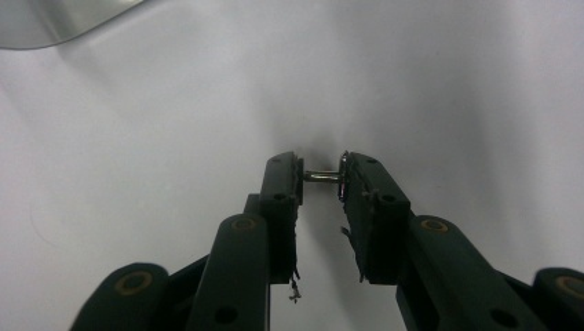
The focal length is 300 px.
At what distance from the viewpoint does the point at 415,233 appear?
0.068 meters

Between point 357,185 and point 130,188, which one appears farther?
point 130,188

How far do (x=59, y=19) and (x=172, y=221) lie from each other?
3.25 inches

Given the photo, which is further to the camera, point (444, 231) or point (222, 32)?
point (222, 32)

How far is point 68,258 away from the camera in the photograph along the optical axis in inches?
5.06

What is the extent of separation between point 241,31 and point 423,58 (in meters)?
0.066

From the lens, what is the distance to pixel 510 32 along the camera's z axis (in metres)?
0.106

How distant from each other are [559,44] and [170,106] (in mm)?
144

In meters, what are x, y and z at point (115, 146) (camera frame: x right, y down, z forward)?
(-0.069, -0.007, 0.116)

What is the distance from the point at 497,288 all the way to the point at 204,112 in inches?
3.96

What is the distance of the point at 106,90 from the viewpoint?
0.361 feet

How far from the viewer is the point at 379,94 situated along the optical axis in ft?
0.365

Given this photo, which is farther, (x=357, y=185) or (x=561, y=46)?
(x=561, y=46)

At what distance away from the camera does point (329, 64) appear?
108 millimetres

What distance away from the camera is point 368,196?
77 millimetres

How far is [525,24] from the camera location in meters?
0.106

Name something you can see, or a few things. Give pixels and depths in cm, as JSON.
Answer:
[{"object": "small metal pin", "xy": [320, 178], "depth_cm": 10.8}]

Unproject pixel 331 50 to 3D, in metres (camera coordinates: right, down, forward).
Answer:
(0.014, -0.041, 0.107)
